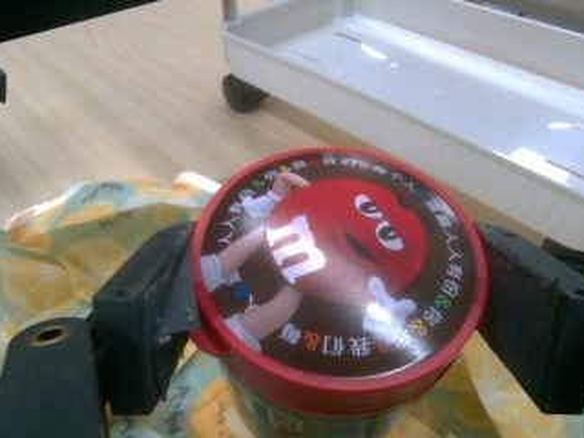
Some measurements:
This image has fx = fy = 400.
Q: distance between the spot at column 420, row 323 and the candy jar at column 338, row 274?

18 mm

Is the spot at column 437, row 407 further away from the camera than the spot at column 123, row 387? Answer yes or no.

Yes

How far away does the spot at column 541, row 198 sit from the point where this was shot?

207 mm

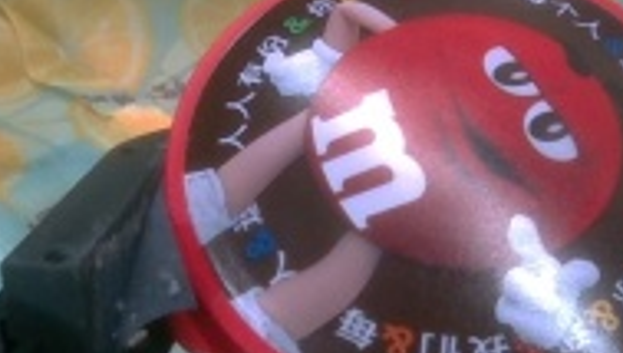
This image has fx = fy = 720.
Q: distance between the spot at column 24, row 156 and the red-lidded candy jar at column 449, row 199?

120 mm

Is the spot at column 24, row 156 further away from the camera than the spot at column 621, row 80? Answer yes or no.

Yes

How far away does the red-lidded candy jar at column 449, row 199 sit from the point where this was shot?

74 mm

